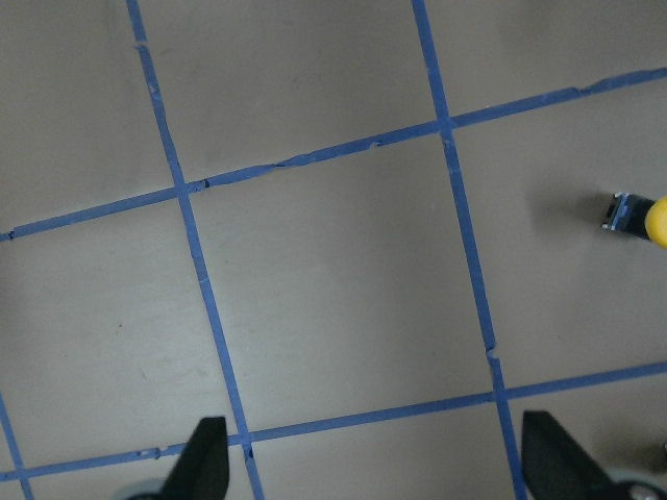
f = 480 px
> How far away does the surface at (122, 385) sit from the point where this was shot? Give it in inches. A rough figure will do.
~19 inches
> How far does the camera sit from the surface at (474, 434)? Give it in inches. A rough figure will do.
~17 inches
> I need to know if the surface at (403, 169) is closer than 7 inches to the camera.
No
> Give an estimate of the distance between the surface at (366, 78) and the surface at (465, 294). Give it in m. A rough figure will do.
~0.20 metres
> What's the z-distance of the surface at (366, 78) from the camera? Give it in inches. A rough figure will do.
~16 inches
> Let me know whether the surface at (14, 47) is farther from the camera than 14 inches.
Yes
